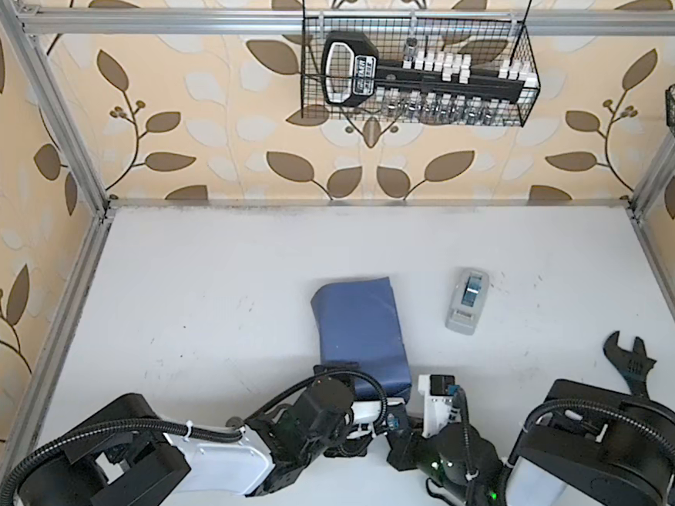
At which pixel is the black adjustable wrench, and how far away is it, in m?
(633, 366), 0.967 m
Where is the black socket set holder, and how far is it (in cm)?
(354, 75), 85.9 cm
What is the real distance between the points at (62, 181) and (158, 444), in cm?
82.0
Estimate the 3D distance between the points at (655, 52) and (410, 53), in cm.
48.7
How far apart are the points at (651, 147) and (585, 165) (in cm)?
12.8
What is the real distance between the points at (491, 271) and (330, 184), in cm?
38.9
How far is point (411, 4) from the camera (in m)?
0.92
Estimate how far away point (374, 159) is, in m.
1.18
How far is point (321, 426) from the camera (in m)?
0.70
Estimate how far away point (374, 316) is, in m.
0.97
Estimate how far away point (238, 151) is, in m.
1.16
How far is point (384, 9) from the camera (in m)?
0.92
